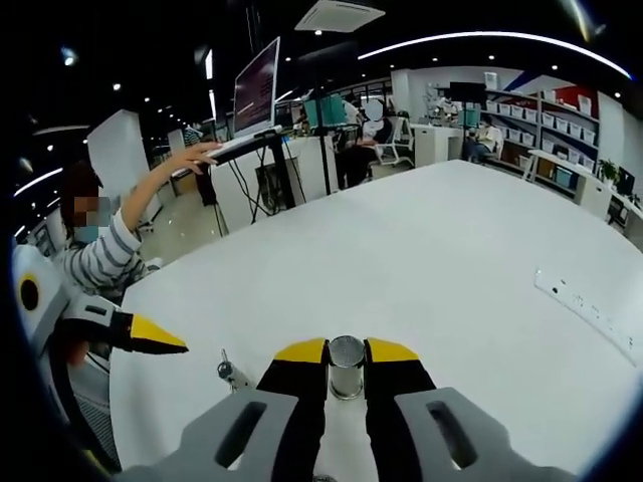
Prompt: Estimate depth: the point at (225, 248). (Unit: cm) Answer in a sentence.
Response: The depth is 35.0 cm.

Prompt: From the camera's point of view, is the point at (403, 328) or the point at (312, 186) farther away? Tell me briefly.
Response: The point at (312, 186), I'd say.

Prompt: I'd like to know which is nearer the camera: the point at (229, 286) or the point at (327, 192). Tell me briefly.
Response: the point at (229, 286)

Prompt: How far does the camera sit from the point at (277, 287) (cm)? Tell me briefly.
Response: Looks like 25.5 cm.

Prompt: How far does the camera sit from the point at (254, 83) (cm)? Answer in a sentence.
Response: The camera is 41.4 cm from the point at (254, 83).

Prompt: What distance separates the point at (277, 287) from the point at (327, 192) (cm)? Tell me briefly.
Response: About 172.3 cm apart.

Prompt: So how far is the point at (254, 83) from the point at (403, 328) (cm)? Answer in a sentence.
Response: That's roughly 62.4 cm.

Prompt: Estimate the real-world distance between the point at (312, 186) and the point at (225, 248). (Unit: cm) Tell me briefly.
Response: Around 171.0 cm.

